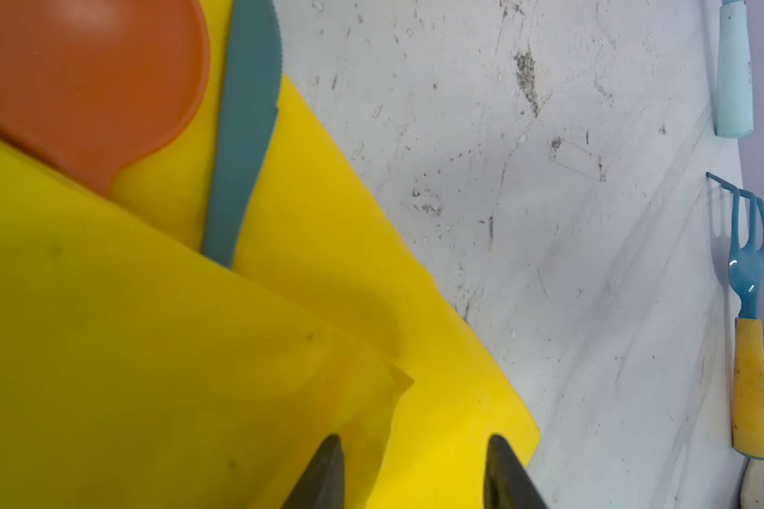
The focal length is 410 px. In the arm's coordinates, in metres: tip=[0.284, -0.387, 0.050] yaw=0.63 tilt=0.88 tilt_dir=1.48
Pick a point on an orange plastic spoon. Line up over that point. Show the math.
Orange plastic spoon: at (62, 29)
Spot straight below the gripper: (373, 442)
Offset right in the picture ~ -0.071 m
Offset up in the picture ~ 0.083 m
Picture right, in the arm's axes = (cos(yaw), sin(yaw)) = (cos(0.63), sin(0.63)) = (0.808, 0.589)
Picture up, in the arm's axes = (-sin(yaw), cos(yaw)) = (-0.589, 0.808)
Move = offset right * picture right + offset up * picture up = -0.071 * (0.808, 0.589) + 0.083 * (-0.589, 0.808) = (-0.106, 0.025) m
New position = tip + move = (0.284, -0.387) + (-0.106, 0.025) = (0.178, -0.362) m
Length of the move = sqrt((-0.106)**2 + 0.025**2) = 0.109 m
Lined up to begin with (within 0.02 m)? 0.109 >= 0.02, so no
